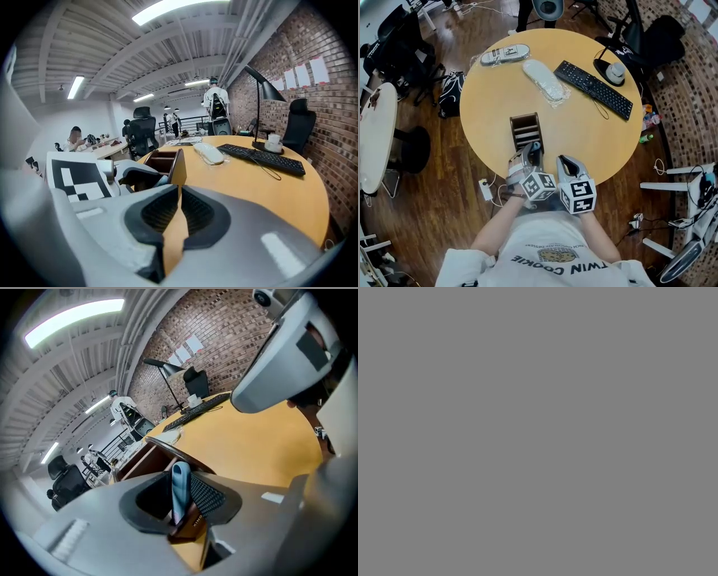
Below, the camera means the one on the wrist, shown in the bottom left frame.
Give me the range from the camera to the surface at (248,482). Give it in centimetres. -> ~10.5 cm
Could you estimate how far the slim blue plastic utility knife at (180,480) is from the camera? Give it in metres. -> ~0.098 m
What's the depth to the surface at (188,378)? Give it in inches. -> ~50.3 in
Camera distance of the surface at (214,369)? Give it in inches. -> ~47.5 in
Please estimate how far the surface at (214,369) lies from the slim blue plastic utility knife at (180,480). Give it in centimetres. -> ~170.4 cm
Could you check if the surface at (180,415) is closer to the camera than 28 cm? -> No
